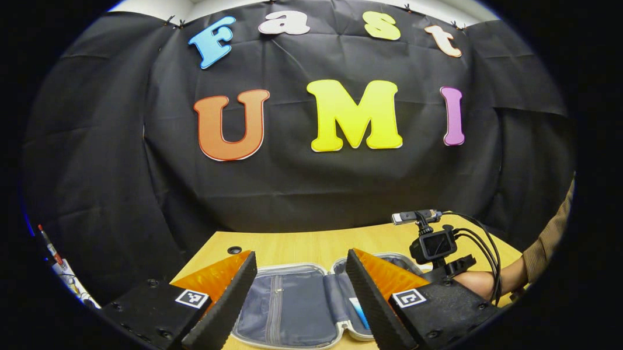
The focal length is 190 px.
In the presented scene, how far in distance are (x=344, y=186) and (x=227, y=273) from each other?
0.60 meters

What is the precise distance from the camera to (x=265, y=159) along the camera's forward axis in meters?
0.65

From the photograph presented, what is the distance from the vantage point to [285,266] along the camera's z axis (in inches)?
15.42

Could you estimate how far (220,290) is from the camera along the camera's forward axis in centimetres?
7.7

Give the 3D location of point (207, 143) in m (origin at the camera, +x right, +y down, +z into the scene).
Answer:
(-0.395, -0.136, 0.625)

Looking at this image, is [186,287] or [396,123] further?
[396,123]

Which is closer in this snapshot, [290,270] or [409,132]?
[290,270]

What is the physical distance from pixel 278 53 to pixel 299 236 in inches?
31.80

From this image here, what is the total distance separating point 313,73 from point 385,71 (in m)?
0.29

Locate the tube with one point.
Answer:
(358,310)

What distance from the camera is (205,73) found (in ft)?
1.89

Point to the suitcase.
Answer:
[284,341]

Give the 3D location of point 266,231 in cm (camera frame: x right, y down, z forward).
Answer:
(-18.0, 25.7, 70.4)

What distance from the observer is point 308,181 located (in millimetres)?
667

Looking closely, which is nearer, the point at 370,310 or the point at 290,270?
the point at 370,310

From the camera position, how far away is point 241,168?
2.144 ft

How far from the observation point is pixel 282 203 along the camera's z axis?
68.3 centimetres

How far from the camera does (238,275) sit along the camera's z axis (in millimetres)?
98

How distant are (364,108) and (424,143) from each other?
0.965ft
